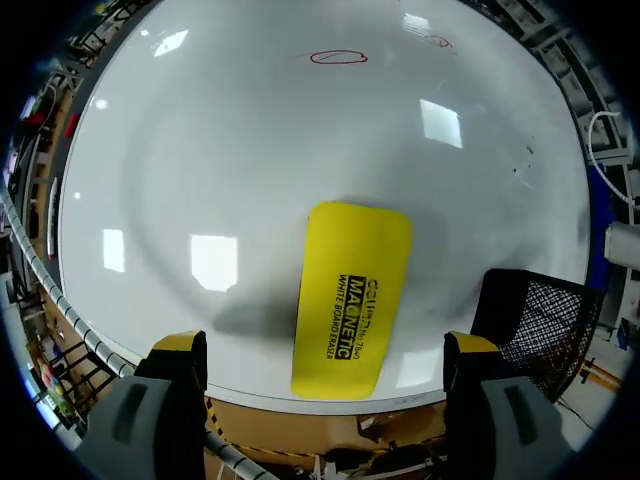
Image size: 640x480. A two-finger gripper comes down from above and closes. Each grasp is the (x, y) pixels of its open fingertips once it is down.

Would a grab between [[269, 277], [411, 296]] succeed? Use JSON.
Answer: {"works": true}

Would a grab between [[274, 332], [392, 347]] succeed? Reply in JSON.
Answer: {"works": true}

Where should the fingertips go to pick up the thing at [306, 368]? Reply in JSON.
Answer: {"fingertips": [[279, 299], [399, 310]]}

